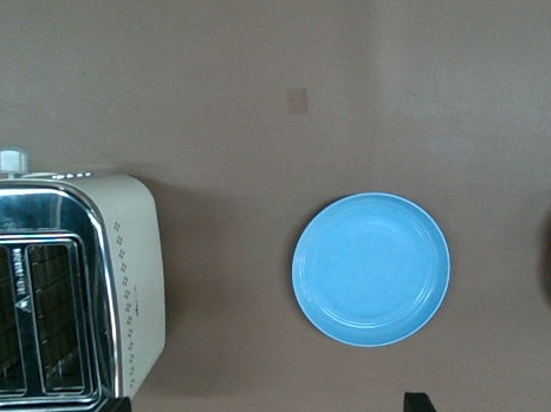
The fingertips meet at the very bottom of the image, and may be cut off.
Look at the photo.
- How should I move, left or right, to get my gripper in line with the plate at x=371, y=255?
- From what I can see, right.
- fingertips to the toaster, forward component along the tool axis only?
- Approx. 23.9 centimeters.
- Tell me which way, left or right, the TCP should go for the toaster.
- Left, no doubt.
- Along the gripper's pointing direction, how far is the fingertip plane from the plate at x=371, y=255?
- Roughly 42.2 centimeters.
